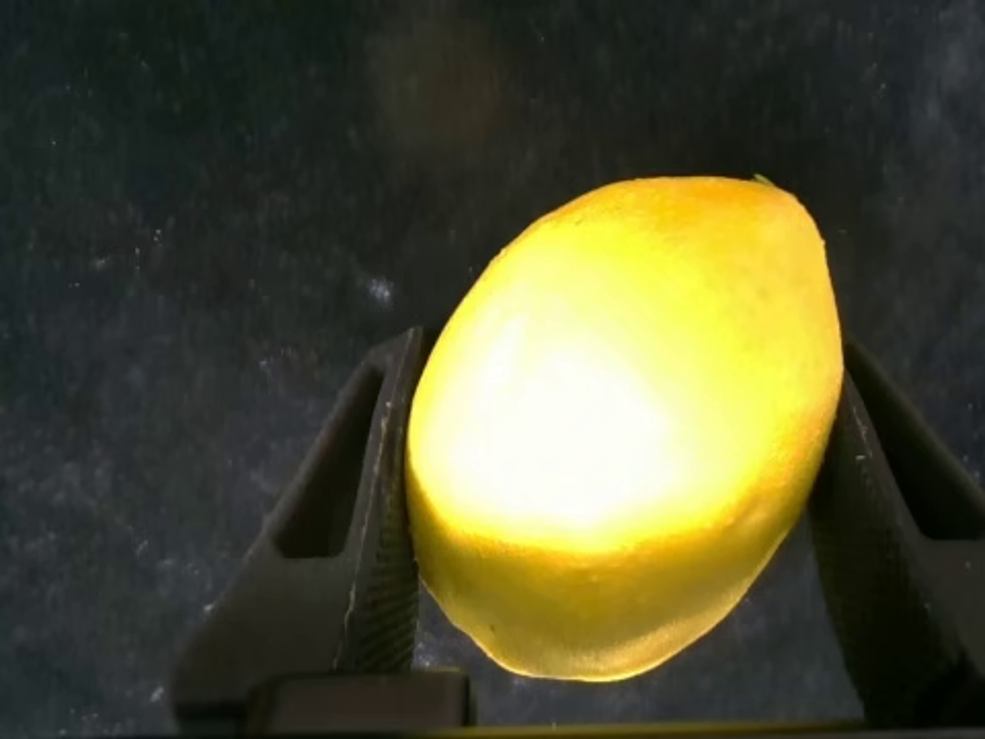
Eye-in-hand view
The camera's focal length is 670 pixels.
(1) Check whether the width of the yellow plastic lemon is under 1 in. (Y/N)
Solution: N
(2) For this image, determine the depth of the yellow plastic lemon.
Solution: The range from the camera to the yellow plastic lemon is 3.3 in.
